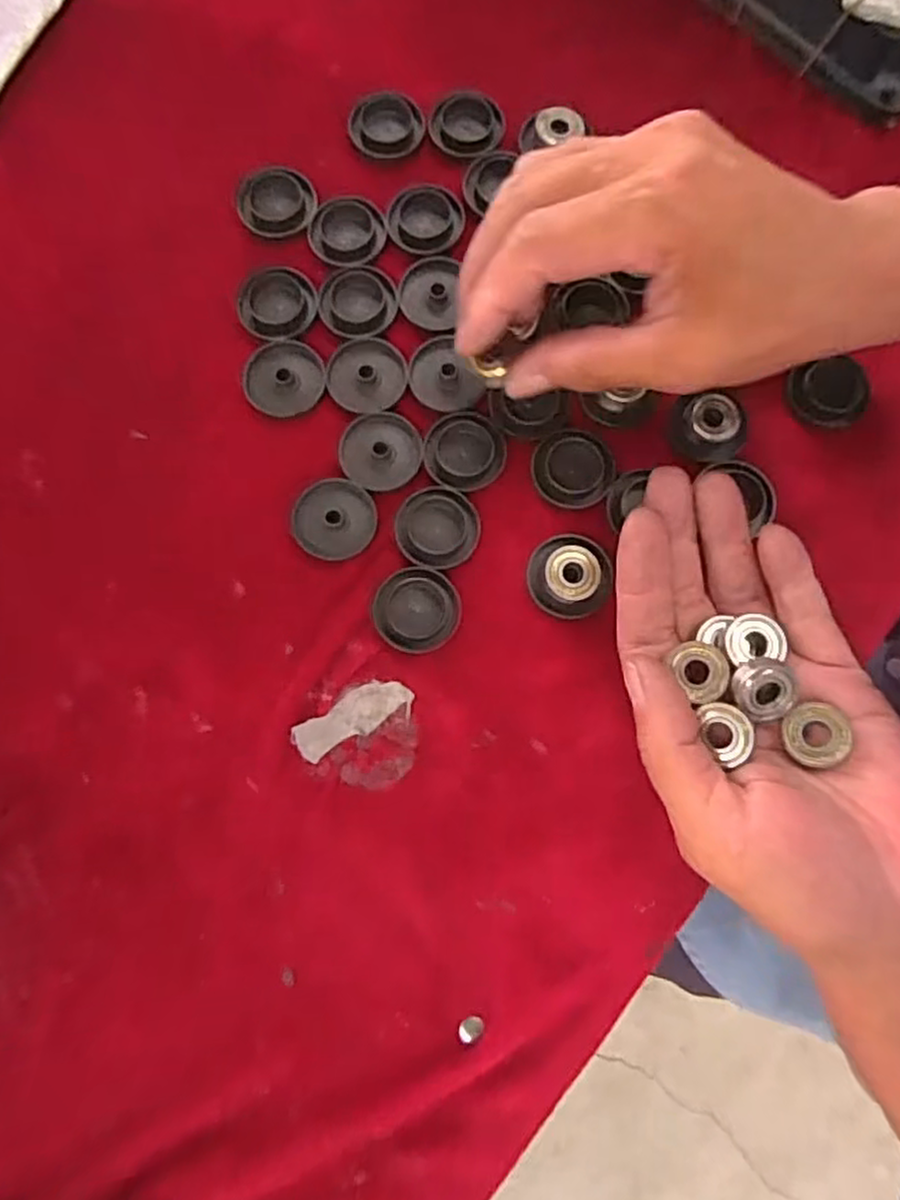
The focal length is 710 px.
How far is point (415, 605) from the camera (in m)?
0.275
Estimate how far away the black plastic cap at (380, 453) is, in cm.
28.8
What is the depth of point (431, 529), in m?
0.279
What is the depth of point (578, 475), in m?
0.284
